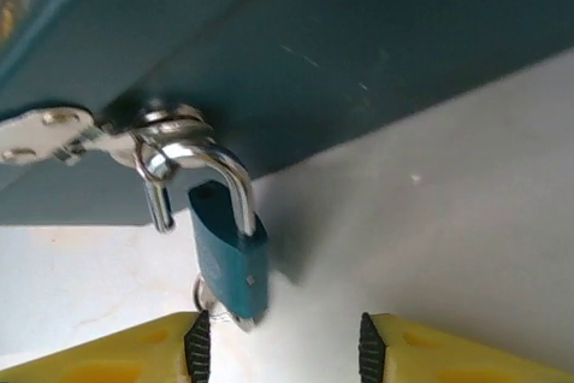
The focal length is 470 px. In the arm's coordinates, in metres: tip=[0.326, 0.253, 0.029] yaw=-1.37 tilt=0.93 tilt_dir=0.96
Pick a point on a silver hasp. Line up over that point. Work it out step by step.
Silver hasp: at (95, 135)
Spot straight below the gripper: (339, 325)
Gap right in the image ~ -0.006 m
Gap up in the image ~ 0.035 m
Image right, in the arm's axes = (cos(yaw), sin(yaw)) = (cos(-1.37), sin(-1.37)) = (0.199, -0.980)
Image up, in the arm's axes = (-sin(yaw), cos(yaw)) = (0.980, 0.199)
Move = gap right * image right + gap up * image up = -0.006 * (0.199, -0.980) + 0.035 * (0.980, 0.199) = (0.033, 0.013) m
Goal = tip + move = (0.326, 0.253) + (0.033, 0.013) = (0.359, 0.266) m
Length of the move = sqrt(0.033**2 + 0.013**2) = 0.035 m
Lined up to begin with (within 0.02 m)? 0.035 >= 0.02, so no
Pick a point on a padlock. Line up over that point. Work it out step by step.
Padlock: at (229, 255)
Spot straight below the gripper: (339, 325)
Gap right in the image ~ -0.011 m
Gap up in the image ~ 0.016 m
Image right, in the arm's axes = (cos(yaw), sin(yaw)) = (cos(-1.37), sin(-1.37)) = (0.199, -0.980)
Image up, in the arm's axes = (-sin(yaw), cos(yaw)) = (0.980, 0.199)
Move = gap right * image right + gap up * image up = -0.011 * (0.199, -0.980) + 0.016 * (0.980, 0.199) = (0.013, 0.014) m
Goal = tip + move = (0.326, 0.253) + (0.013, 0.014) = (0.339, 0.267) m
Length of the move = sqrt(0.013**2 + 0.014**2) = 0.019 m
Lined up to begin with (within 0.02 m)? 0.019 < 0.02, so yes
